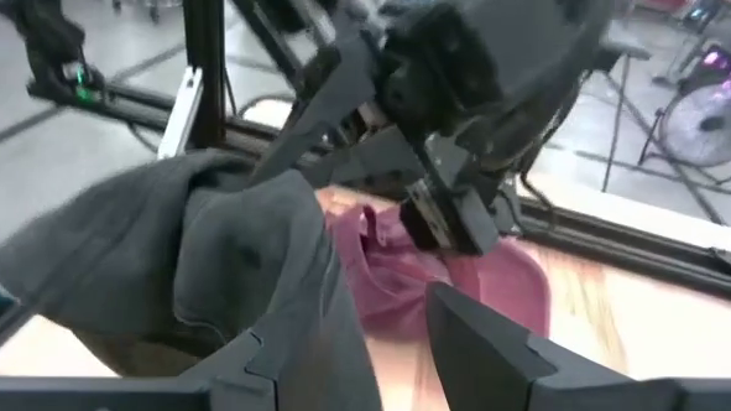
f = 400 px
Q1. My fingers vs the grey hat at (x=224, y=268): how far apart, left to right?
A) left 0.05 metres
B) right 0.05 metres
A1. A

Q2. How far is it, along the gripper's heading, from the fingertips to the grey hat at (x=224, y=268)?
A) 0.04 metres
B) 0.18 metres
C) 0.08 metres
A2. A

